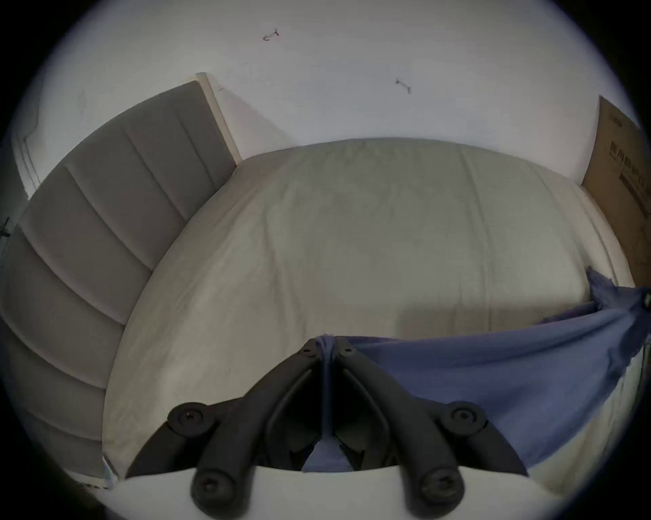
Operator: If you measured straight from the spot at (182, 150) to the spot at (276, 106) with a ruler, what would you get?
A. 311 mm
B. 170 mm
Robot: A
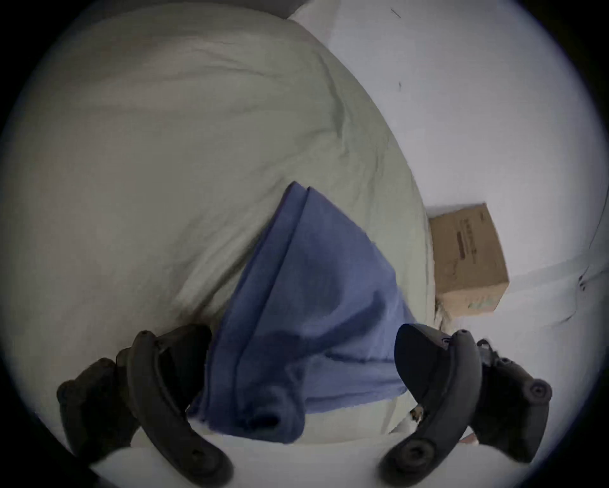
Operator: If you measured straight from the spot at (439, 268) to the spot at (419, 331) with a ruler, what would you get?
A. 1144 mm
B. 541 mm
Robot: A
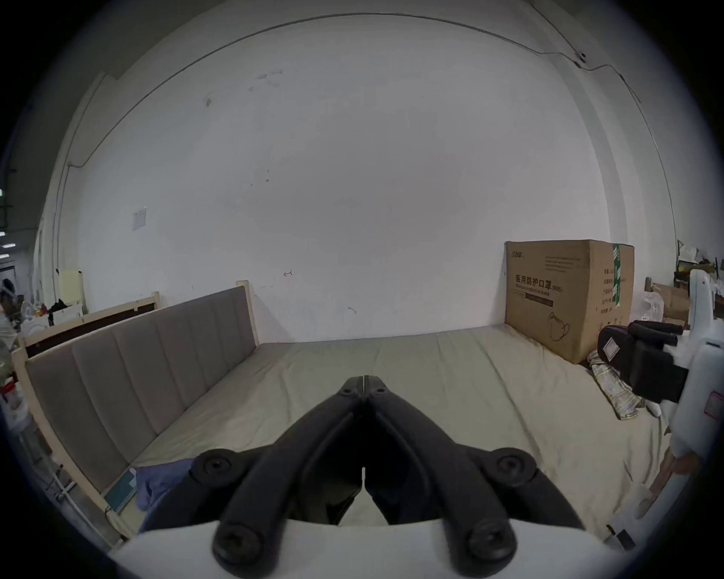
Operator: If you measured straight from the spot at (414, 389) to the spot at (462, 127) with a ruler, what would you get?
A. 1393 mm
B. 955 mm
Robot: A
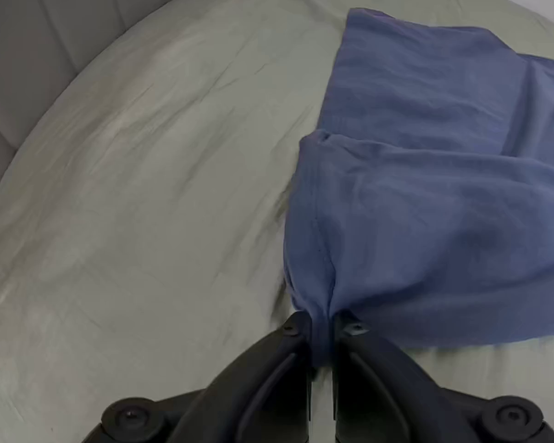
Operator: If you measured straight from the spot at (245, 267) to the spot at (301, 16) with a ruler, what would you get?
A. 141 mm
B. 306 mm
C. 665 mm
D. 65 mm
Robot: B
